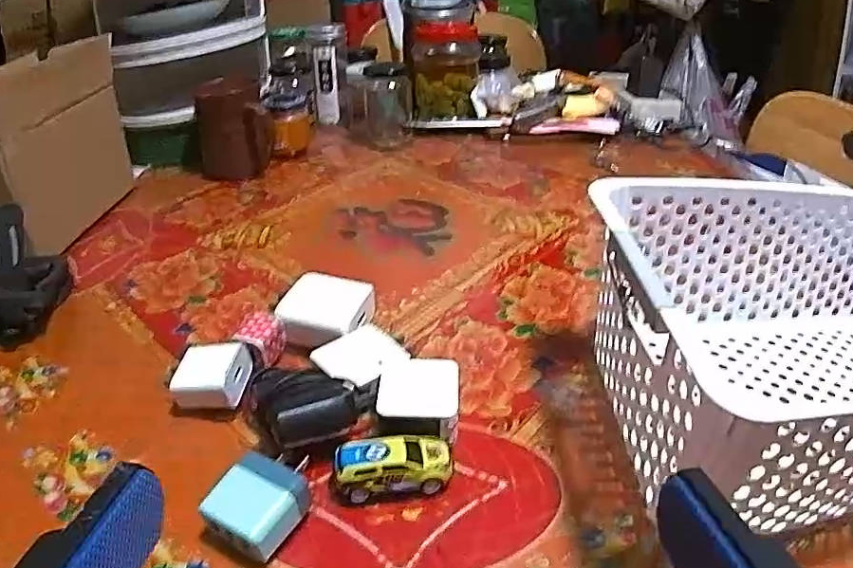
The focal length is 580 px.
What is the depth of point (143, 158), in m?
0.74
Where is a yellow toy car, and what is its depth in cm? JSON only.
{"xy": [392, 466], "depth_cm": 29.9}
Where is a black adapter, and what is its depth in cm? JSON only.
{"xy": [307, 410], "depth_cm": 31.2}
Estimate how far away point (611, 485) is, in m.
0.31
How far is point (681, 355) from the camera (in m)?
0.21
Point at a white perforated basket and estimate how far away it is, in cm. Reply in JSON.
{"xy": [816, 366], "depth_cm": 35.6}
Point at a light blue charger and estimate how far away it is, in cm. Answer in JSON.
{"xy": [253, 507], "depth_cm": 27.1}
